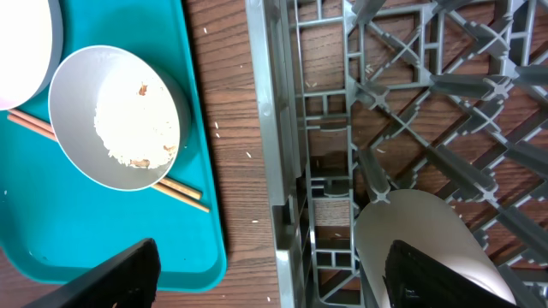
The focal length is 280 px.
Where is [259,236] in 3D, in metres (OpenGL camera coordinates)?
(-0.013, -0.087, -0.287)

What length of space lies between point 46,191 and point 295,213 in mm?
314

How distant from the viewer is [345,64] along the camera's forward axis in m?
0.206

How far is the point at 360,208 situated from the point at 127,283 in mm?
202

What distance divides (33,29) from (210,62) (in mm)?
180

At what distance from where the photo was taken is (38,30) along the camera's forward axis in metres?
0.264

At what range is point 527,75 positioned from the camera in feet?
0.586

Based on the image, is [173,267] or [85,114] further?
[173,267]

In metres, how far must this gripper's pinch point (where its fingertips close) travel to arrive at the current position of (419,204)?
0.126

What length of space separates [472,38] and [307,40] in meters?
0.117

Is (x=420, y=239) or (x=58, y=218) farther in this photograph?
(x=58, y=218)

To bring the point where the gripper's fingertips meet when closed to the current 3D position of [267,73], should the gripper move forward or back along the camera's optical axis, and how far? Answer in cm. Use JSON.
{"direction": "forward", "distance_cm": 4.2}

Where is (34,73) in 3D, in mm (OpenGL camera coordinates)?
(-240, 81, -279)

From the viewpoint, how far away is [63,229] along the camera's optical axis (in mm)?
338

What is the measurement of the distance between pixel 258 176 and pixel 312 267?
9.9 centimetres

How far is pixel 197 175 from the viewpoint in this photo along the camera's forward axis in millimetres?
277

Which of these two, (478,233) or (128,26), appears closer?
(478,233)

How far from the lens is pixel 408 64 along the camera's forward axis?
0.682 ft

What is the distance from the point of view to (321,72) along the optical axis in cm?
22.7

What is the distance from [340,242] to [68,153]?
0.842 ft

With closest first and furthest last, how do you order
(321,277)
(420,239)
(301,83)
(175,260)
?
(420,239) → (301,83) → (321,277) → (175,260)

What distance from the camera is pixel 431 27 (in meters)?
0.194

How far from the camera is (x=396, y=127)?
217 millimetres

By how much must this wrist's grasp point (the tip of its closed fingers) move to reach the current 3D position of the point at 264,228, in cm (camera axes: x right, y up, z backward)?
(-0.7, -4.3, -18.8)

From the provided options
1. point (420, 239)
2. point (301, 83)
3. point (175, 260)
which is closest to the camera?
point (420, 239)

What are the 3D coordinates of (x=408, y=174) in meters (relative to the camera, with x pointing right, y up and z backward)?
(0.115, -0.018, -0.232)

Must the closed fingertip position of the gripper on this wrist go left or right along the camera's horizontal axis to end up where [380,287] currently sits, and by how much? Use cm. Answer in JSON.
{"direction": "right", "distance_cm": 5.6}
